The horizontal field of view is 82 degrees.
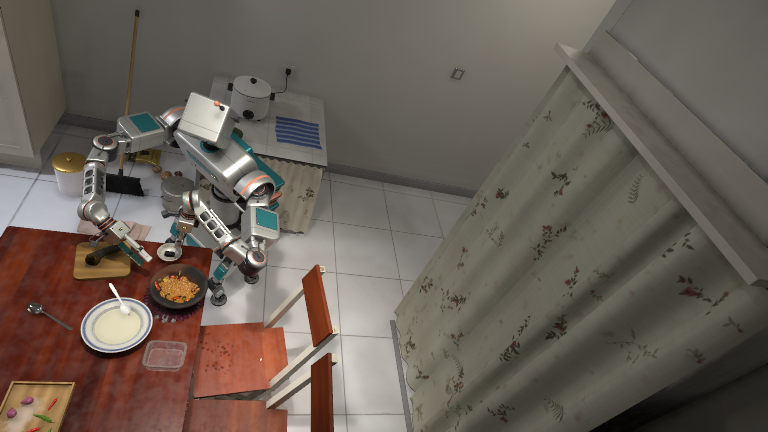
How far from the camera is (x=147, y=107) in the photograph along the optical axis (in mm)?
3295

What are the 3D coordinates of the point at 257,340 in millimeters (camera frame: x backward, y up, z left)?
(-2186, -615, 625)

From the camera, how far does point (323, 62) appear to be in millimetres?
3216

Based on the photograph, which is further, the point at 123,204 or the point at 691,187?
the point at 123,204

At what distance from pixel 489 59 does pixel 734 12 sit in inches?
86.33

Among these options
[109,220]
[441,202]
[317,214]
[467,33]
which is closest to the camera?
[109,220]

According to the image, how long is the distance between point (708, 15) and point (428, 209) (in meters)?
2.861

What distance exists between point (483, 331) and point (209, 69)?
8.400ft

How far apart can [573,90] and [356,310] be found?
197.8cm

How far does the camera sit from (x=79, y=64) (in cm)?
300.1

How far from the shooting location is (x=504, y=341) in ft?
6.285

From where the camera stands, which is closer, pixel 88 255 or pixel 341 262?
pixel 88 255

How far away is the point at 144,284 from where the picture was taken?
6.120 feet

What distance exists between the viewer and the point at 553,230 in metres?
1.768

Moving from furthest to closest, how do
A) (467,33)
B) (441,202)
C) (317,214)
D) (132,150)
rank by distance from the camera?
(441,202), (317,214), (467,33), (132,150)

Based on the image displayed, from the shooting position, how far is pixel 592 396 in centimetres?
142.4

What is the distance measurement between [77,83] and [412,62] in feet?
7.798

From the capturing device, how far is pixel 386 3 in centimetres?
296.9

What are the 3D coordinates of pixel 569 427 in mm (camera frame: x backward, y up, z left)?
(-1504, -719, -631)

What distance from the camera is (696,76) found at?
1353 mm

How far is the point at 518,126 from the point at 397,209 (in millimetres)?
1286

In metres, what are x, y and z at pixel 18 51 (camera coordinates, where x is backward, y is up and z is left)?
(-2.425, 0.902, 2.003)

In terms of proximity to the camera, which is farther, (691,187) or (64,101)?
(64,101)
